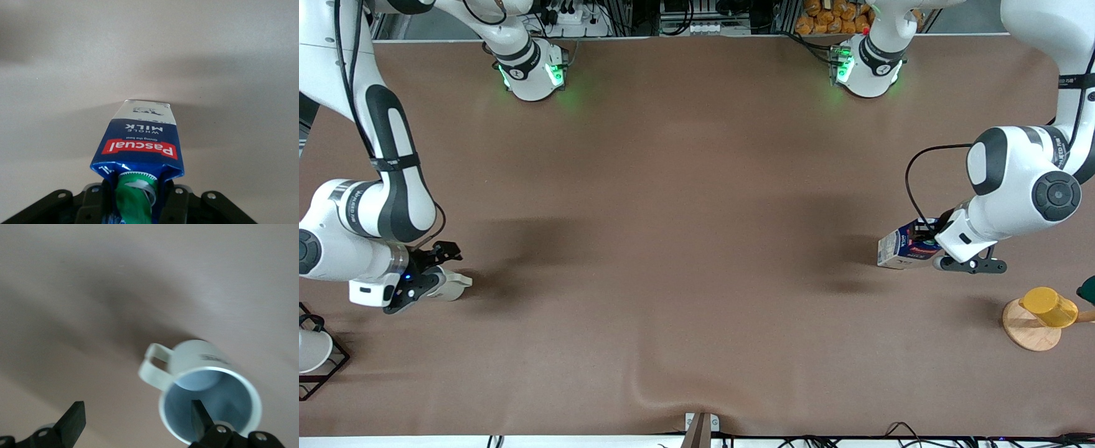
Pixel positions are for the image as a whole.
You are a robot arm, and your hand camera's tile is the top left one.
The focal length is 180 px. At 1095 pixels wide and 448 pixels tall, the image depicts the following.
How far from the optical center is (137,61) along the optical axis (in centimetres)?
28.2

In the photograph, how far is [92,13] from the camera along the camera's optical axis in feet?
0.86

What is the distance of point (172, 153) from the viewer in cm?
13.7

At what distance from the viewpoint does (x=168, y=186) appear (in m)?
0.12

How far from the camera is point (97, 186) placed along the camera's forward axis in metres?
0.12

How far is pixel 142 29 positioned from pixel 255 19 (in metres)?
0.17

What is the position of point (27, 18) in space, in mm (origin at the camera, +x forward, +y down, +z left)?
(264, -141, 182)

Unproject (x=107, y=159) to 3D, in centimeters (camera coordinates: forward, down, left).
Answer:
(12.5, 3.1, 3.0)

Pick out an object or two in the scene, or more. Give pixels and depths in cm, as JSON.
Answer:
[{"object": "milk", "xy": [140, 140], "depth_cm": 14.7}, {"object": "green cap", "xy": [134, 196], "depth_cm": 11.4}]

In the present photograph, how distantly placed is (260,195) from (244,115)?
17.9 cm

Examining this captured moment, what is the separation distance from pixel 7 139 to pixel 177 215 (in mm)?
356

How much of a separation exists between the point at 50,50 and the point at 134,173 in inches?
9.87

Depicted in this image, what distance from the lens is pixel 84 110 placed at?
30.6 cm

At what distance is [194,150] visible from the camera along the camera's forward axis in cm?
32.9

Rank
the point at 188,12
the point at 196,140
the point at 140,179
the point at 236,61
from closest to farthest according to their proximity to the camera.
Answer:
the point at 140,179
the point at 188,12
the point at 236,61
the point at 196,140

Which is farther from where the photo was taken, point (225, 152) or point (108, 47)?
point (225, 152)

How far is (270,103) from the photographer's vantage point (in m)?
0.30

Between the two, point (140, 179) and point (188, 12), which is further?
point (188, 12)
